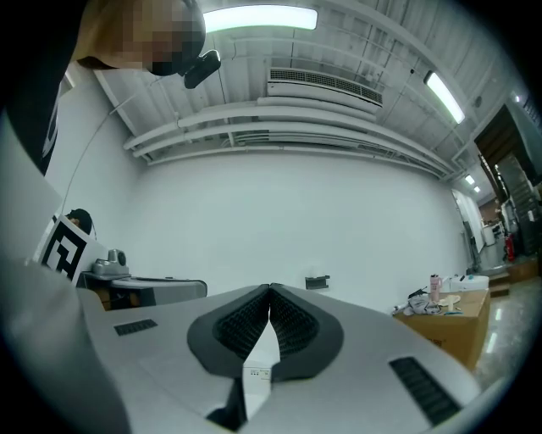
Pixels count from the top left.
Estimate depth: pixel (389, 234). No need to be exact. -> 1.06 m
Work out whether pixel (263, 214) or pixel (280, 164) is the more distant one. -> pixel (280, 164)
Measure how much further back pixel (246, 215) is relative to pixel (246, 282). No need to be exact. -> 0.20 m
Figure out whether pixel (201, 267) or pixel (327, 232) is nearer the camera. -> pixel (201, 267)
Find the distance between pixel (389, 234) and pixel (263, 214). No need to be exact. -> 1.32 m
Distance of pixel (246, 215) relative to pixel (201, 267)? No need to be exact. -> 0.57 m
